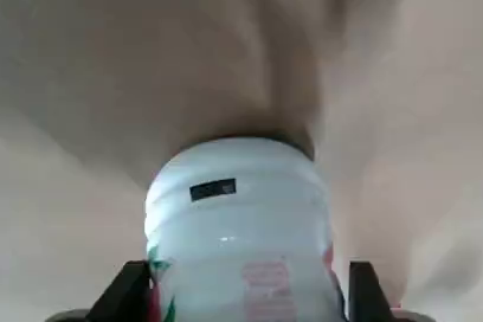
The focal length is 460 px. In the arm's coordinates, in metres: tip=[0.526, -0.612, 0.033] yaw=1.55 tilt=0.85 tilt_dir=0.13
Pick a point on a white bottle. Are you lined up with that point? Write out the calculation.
White bottle: pixel (246, 315)
Going straight down, the gripper lands at: (239, 182)
Gap right in the picture ≈ -0.003 m
Gap up in the picture ≈ 0.032 m, after correcting for the viewing angle (in raw pixels, the point is below the landing spot)
Picture right, in the arm's axes = (cos(yaw), sin(yaw)) = (cos(1.55), sin(1.55)) = (0.021, 1.000)
Picture up, in the arm's axes = (-sin(yaw), cos(yaw)) = (-1.000, 0.021)
Move = gap right × picture right + gap up × picture up = -0.003 × (0.021, 1.000) + 0.032 × (-1.000, 0.021) = (-0.032, -0.002) m
Target = tip + move = (0.526, -0.612) + (-0.032, -0.002) = (0.494, -0.614) m
Distance to move = √((-0.032)² + (-0.002)²) = 0.032 m
Lined up (within 0.02 m)? 0.032 ≥ 0.02, so no
